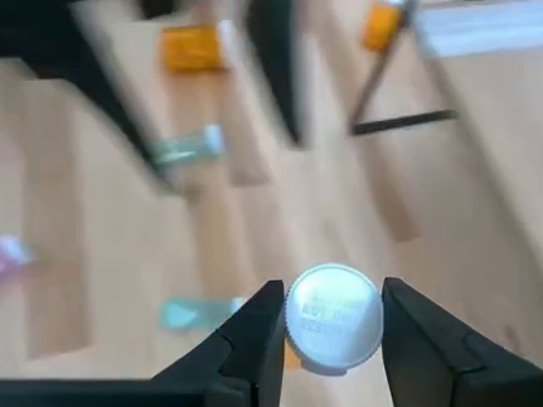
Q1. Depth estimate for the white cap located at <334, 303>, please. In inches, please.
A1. 3.7 inches

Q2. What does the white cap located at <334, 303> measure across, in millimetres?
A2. 22 millimetres

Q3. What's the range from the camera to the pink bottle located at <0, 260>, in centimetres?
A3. 31.4 centimetres

